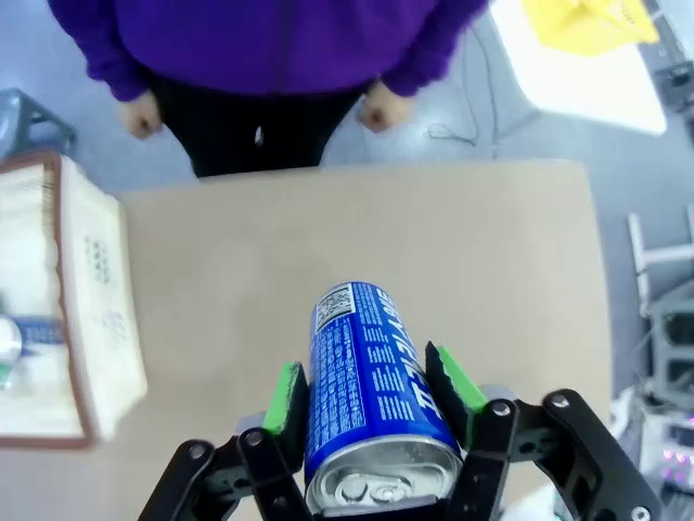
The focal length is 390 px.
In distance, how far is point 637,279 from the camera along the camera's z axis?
83.27 inches

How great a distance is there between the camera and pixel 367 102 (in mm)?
584

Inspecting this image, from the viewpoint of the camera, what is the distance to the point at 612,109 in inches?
30.80

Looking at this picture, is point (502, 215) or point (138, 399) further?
point (502, 215)

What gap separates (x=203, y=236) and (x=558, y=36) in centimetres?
82.5

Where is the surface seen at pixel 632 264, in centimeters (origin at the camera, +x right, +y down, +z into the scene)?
(180.7, -9.5, 210.6)

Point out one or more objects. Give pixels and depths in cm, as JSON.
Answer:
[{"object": "blue can", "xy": [363, 370], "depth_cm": 12.3}, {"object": "basket", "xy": [92, 294], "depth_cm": 31.3}]

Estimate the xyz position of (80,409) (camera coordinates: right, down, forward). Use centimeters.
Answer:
(-22.7, 10.8, 25.7)

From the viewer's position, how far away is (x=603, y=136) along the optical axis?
2.094 metres

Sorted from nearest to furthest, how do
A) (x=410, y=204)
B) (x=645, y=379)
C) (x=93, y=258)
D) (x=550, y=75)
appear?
(x=93, y=258)
(x=410, y=204)
(x=550, y=75)
(x=645, y=379)

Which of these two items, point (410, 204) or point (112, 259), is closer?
point (112, 259)

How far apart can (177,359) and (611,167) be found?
2.629 metres

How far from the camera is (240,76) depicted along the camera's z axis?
38.6cm

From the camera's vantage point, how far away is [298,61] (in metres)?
0.374

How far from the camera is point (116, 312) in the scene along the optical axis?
0.389m

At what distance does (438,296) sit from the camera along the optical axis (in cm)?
57.7

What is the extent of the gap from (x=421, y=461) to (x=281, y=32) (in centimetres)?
37.8

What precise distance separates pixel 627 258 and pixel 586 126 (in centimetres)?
88.0
